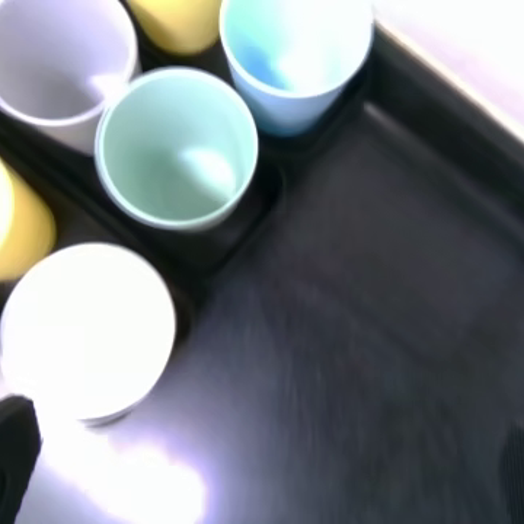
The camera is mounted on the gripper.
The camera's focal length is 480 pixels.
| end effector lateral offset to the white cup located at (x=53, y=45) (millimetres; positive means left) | +128 |
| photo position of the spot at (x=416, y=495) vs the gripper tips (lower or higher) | lower |
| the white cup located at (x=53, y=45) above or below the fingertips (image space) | above |
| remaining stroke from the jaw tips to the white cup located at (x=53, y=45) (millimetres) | 199 |
